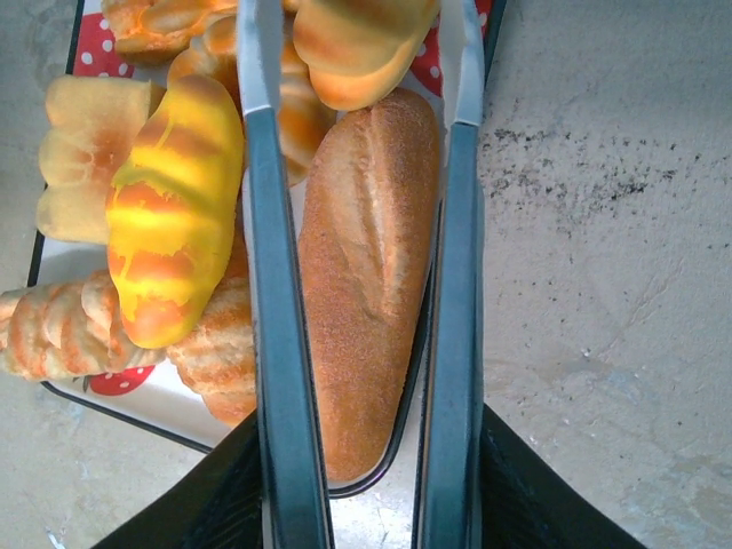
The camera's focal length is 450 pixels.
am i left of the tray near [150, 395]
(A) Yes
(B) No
B

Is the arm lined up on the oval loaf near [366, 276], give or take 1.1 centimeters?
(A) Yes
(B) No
B

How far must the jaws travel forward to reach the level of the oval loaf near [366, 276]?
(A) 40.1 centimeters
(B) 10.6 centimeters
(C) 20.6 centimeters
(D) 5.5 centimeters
B

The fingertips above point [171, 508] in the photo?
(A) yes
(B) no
A

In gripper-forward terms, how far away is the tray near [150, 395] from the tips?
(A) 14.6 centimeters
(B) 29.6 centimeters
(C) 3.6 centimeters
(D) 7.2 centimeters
A

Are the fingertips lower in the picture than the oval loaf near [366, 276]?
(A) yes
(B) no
A

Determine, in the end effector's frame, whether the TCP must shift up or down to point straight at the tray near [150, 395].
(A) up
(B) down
B

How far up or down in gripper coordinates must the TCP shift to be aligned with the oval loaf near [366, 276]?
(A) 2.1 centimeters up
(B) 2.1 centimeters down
B

